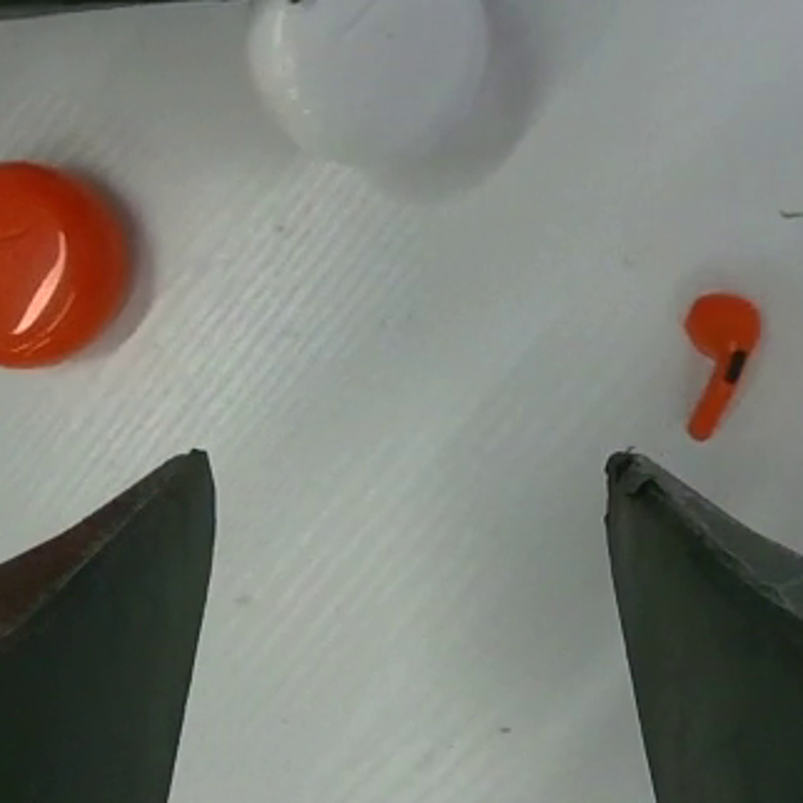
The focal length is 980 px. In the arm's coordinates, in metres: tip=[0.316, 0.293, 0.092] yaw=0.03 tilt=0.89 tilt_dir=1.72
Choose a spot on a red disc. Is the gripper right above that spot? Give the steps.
Red disc: at (26, 260)
Where the gripper would land: (460, 430)
Error right in the image ≈ -0.098 m
Error up in the image ≈ 0.039 m
Image right, in the arm's axes = (cos(yaw), sin(yaw)) = (cos(0.03), sin(0.03)) = (1.000, 0.030)
Image up, in the arm's axes = (-sin(yaw), cos(yaw)) = (-0.030, 1.000)
Move = error right * image right + error up * image up = -0.098 * (1.000, 0.030) + 0.039 * (-0.030, 1.000) = (-0.099, 0.036) m
Target = tip + move = (0.316, 0.293) + (-0.099, 0.036) = (0.217, 0.329) m
Distance to move = sqrt((-0.099)^2 + 0.036^2) = 0.105 m
Lined up (within 0.02 m)? 0.105 >= 0.02, so no
